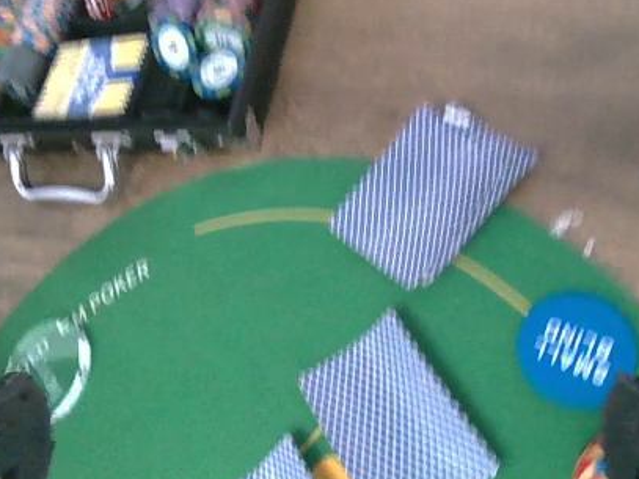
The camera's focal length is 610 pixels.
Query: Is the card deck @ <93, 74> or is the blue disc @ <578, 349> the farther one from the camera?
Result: The card deck
